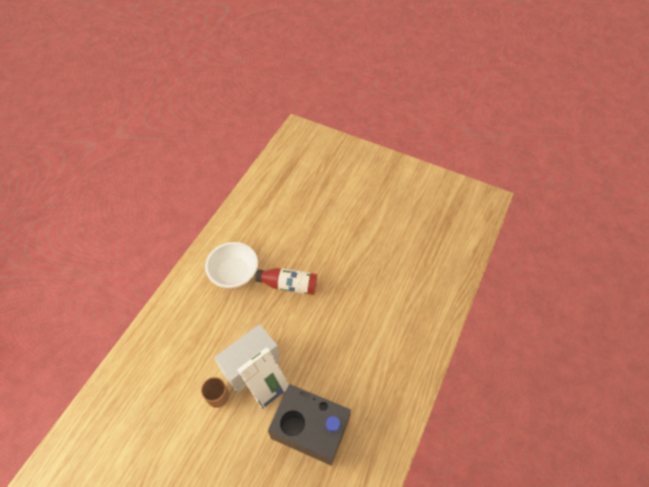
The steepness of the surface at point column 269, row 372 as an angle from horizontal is 59°.
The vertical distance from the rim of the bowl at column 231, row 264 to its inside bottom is 3 cm.
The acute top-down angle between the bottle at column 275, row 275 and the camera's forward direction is 80°.
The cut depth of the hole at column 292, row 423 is 6 cm.
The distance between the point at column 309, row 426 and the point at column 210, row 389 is 24 cm.
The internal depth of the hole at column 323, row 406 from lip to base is 2 cm.
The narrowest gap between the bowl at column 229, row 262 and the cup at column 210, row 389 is 21 cm.
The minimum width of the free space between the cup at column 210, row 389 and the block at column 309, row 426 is 11 cm.
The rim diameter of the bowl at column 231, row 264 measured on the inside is 11 cm.
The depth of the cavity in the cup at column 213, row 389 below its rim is 5 cm.
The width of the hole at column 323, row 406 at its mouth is 2 cm.
